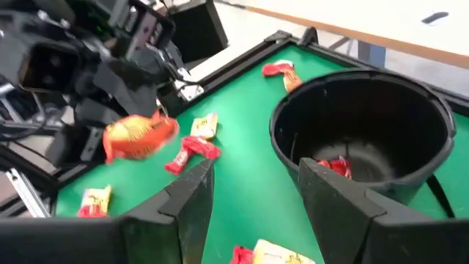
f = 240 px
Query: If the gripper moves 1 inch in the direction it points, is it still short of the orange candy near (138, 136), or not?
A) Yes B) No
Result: A) Yes
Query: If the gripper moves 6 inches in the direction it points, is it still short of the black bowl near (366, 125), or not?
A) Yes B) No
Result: A) Yes
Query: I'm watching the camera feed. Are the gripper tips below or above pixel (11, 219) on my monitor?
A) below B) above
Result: B) above
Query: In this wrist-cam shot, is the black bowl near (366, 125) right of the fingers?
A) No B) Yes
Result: B) Yes
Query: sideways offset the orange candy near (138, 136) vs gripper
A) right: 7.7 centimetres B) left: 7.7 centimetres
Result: B) left: 7.7 centimetres
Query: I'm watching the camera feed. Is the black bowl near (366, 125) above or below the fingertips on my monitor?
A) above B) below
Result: A) above
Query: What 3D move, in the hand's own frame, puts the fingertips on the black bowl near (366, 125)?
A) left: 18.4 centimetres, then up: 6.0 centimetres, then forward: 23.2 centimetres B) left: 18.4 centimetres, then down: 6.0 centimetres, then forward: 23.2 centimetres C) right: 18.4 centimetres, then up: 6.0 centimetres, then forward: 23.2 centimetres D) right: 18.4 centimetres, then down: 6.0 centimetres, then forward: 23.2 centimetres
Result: D) right: 18.4 centimetres, then down: 6.0 centimetres, then forward: 23.2 centimetres
